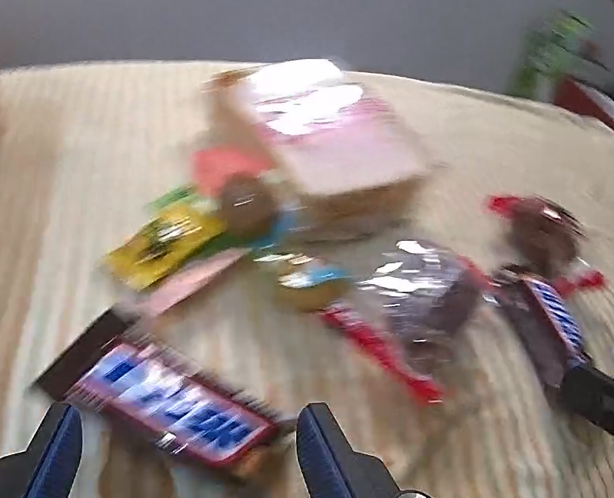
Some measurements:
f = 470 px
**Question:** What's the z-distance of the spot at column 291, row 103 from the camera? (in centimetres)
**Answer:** I'd estimate 23.7 centimetres.

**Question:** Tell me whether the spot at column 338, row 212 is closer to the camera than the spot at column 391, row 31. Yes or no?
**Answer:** Yes.

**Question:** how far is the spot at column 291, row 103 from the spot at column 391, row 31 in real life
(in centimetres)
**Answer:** Roughly 69.0 centimetres in a straight line.

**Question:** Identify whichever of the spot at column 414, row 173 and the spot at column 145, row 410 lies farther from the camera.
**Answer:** The spot at column 414, row 173.

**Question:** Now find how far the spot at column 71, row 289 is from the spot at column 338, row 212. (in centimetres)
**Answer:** I'd say 11.8 centimetres.

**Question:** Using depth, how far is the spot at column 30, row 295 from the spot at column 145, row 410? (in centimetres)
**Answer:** Around 7.8 centimetres.

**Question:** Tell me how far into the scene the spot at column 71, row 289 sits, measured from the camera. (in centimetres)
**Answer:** Its depth is about 16.9 centimetres.

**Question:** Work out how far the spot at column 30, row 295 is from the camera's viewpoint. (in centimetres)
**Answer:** Its depth is about 16.2 centimetres.

